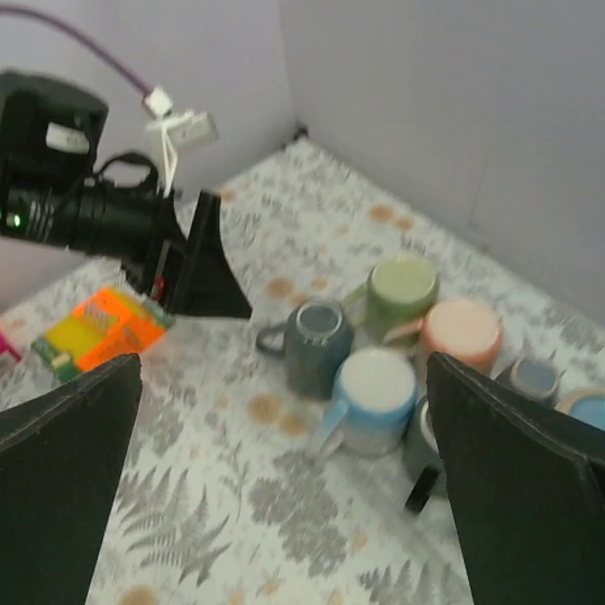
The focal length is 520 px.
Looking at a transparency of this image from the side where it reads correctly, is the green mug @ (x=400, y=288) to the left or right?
right

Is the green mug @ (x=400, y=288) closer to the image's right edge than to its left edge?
yes

